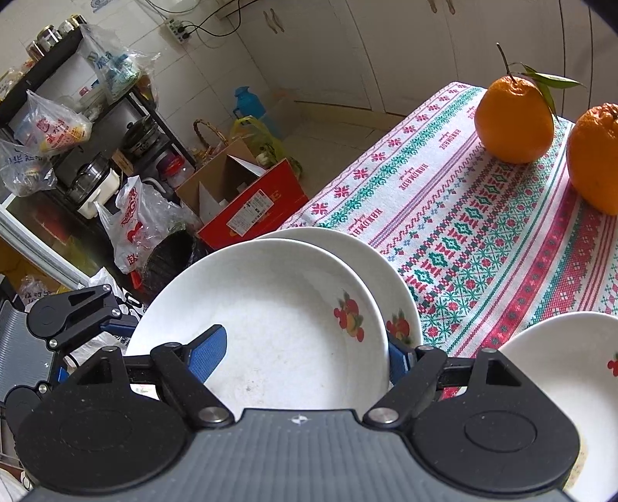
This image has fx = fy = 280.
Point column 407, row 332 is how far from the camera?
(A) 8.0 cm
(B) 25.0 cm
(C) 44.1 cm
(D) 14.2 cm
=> D
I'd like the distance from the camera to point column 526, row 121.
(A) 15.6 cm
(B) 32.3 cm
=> A
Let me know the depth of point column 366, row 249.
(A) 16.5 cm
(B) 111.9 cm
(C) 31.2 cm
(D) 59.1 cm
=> A
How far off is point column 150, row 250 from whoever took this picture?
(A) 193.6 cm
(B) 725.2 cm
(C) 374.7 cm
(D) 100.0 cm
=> D
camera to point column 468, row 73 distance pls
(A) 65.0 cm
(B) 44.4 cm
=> A
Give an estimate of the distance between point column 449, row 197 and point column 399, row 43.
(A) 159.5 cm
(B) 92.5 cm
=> B
